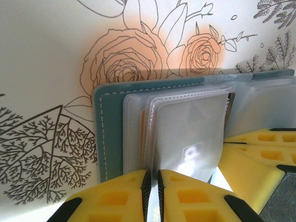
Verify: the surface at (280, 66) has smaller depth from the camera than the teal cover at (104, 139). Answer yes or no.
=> no
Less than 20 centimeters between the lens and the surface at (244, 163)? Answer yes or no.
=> yes
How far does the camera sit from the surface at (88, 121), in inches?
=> 3.0 inches
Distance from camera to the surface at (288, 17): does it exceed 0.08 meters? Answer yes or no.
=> yes
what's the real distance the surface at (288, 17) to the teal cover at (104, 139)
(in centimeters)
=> 13.9 centimeters
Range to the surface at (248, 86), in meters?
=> 0.104 meters
